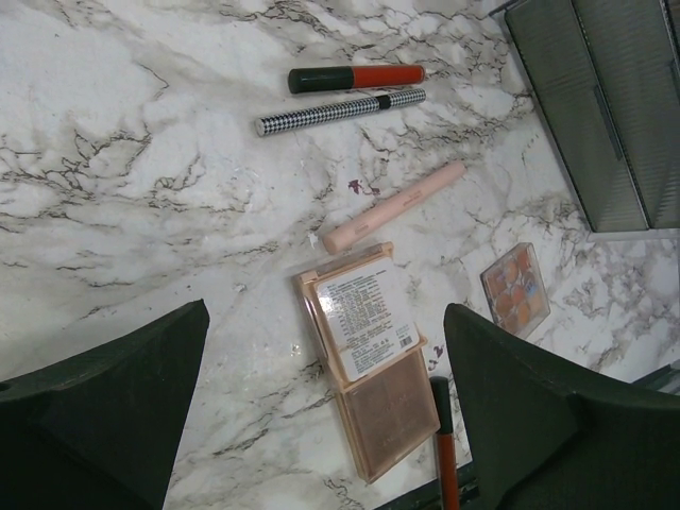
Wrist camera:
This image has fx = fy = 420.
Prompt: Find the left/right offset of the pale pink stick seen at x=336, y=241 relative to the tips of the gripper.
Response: 0.3 cm right

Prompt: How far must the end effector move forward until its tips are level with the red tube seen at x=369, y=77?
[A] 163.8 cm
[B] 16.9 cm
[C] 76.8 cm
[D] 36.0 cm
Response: [B] 16.9 cm

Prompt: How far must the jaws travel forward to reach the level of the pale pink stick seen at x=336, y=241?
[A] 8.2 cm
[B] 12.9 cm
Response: [A] 8.2 cm

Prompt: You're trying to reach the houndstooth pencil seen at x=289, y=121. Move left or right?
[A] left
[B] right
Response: [A] left

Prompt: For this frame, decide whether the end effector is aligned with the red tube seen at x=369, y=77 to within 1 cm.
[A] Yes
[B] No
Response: [B] No

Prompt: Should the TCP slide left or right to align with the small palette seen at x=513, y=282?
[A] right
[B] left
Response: [A] right

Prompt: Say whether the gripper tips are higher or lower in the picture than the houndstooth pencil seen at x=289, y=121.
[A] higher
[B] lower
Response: [B] lower

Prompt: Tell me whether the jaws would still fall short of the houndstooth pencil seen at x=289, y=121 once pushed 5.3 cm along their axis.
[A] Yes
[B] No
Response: [A] Yes

